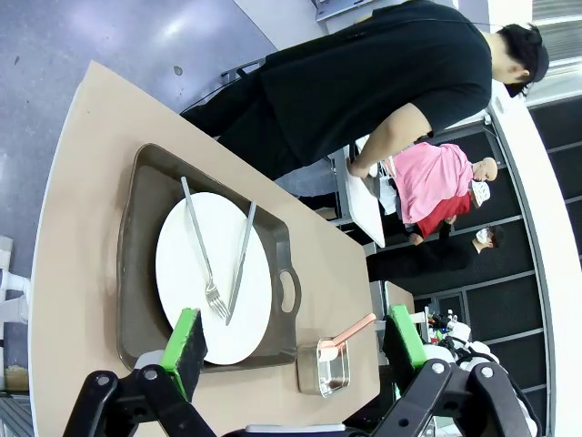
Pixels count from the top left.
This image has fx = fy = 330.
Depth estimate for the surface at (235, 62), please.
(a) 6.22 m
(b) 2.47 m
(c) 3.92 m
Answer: (b) 2.47 m
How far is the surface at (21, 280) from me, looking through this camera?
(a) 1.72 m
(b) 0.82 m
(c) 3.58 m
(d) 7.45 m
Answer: (b) 0.82 m
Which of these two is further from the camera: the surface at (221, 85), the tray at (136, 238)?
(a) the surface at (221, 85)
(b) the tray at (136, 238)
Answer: (a) the surface at (221, 85)
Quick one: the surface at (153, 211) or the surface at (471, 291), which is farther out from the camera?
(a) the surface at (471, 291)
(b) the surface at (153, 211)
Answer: (a) the surface at (471, 291)
